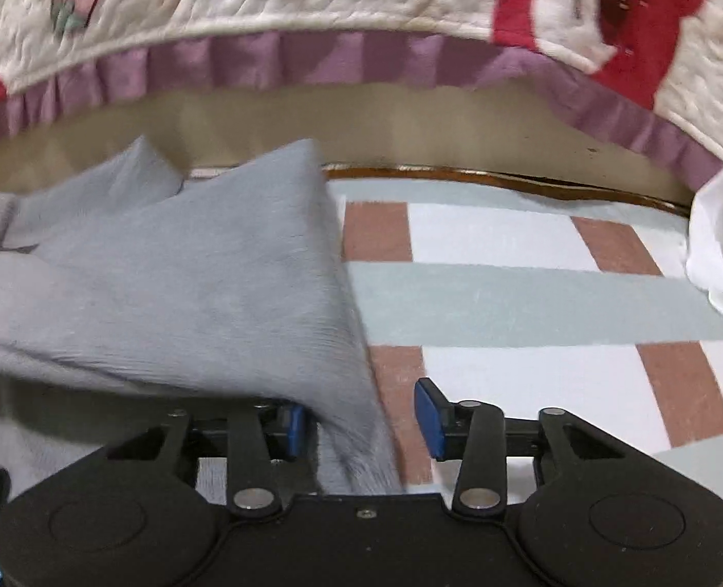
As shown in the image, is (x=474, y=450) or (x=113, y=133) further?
(x=113, y=133)

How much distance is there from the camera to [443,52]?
23.2 cm

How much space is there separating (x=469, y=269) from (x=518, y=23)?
0.173 m

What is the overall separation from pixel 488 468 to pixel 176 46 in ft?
1.058

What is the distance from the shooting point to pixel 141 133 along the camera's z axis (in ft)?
0.950

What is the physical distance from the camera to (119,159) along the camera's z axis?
0.261 m

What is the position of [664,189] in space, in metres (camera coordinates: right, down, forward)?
(0.312, -0.112, 0.298)

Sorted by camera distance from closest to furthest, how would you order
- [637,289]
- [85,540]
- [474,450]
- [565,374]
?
[85,540], [474,450], [565,374], [637,289]

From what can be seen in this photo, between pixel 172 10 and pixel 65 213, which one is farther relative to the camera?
pixel 65 213

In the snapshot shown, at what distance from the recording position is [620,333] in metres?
0.199

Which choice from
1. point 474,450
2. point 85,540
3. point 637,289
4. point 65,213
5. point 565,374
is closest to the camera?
point 85,540

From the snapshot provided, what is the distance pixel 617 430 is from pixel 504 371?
7.1 cm

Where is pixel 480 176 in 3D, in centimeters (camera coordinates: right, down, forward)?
(10.1, -10.0, 30.7)

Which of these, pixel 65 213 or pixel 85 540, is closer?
pixel 85 540

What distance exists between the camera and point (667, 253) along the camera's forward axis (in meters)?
0.257

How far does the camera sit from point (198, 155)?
31.1 cm

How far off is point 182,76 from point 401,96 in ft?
0.570

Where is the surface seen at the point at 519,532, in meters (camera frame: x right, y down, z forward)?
(0.024, 0.036, 0.047)

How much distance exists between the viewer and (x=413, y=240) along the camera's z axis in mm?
251

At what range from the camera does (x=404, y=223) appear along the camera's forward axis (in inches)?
10.38

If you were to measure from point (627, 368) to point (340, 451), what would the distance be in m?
0.172

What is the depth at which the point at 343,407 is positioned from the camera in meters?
0.121
